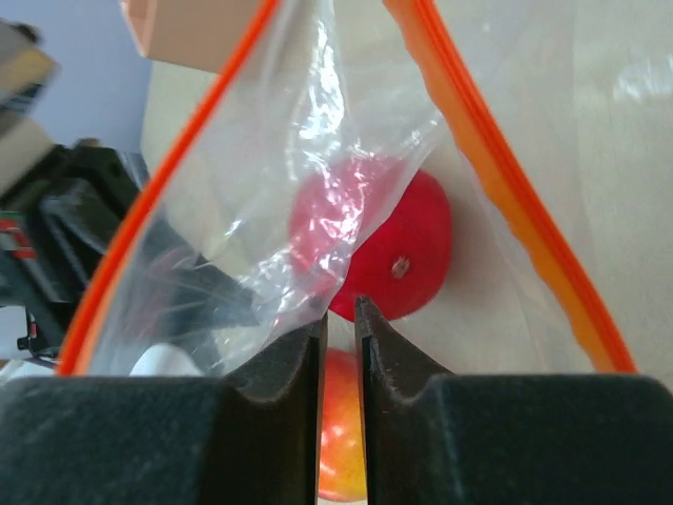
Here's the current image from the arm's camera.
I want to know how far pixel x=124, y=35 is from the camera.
That's 0.542 meters.
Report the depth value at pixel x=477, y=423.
Close to 0.032 meters.
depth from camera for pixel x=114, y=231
Close to 0.192 meters.
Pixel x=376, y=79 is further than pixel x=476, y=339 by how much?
About 0.041 meters.
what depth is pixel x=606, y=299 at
Roughly 0.147 meters.
